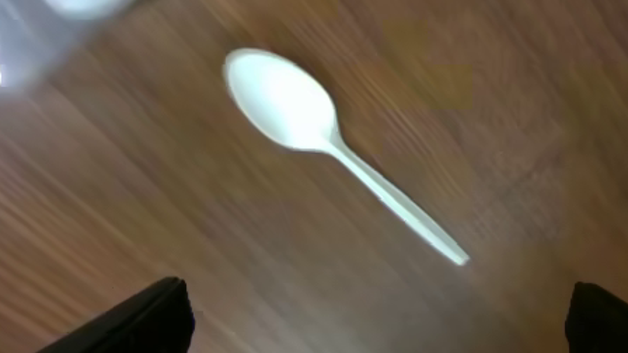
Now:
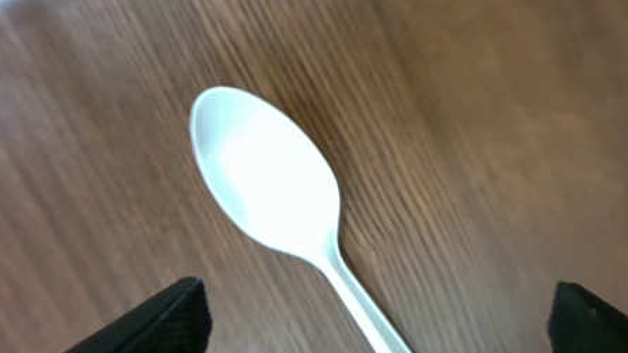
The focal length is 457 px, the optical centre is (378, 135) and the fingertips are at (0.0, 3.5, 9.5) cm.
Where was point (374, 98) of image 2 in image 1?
[338, 36]
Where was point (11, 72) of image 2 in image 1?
[97, 84]
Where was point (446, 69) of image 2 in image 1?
[379, 3]
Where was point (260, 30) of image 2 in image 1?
[250, 9]
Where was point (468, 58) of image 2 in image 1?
out of view
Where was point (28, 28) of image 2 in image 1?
[104, 52]
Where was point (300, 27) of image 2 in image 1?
[276, 0]
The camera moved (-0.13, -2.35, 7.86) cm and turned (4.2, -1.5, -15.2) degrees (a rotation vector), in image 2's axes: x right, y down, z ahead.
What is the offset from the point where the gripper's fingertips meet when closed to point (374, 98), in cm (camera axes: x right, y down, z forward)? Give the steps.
Same point in image 1: (338, 36)
Lens distortion: small
With the camera's turn undone = (338, 36) rotated by (-4.2, 1.5, 15.2) degrees = (373, 65)
Parallax in y = 65 - 98 = -33 px
Pixels from centre = 65 - 135 = -70 px
Depth = (focal length · move down - pixels from centre · move ahead) / parallax = (457 · (-2.35) - (-70) · 7.86) / (-33) = (-1073.95 - (-550.2)) / (-33) = -523.75 / (-33) = 15.9 cm
Right of the camera = (x - centre x) · depth / focal length = (374 - 378) · 15.9 / 457 = -0.1 cm
Down from the camera = (y - centre y) · depth / focal length = (98 - 135) · 15.9 / 457 = -1.3 cm
Offset = (right, down, depth) - fingertips = (-0.1, -1.3, 15.9) - (0.0, 3.5, 9.5) = (-0.1, -4.8, 6.4) cm
Between the fingers? no
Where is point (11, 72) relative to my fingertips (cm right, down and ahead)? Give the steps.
Same point in image 1: (97, 84)
Lens distortion: small
With the camera's turn undone = (97, 84) rotated by (-4.2, 1.5, 15.2) degrees = (134, 50)
Parallax in x = 134 - 11 = 123 px
Pixels from centre = 134 - 378 = -244 px
Depth = (focal length · move right - pixels from centre · move ahead) / parallax = (457 · (-0.13) - (-244) · 7.86) / 123 = (-59.41 - (-1917.84)) / 123 = 1858.43 / 123 = 15.1 cm
Right of the camera ≈ -12.3 cm
Down from the camera ≈ -2.1 cm
Offset = (right, down, depth) - fingertips = (-12.3, -2.1, 15.1) - (0.0, 3.5, 9.5) = (-12.3, -5.6, 5.6) cm
Between the fingers? no
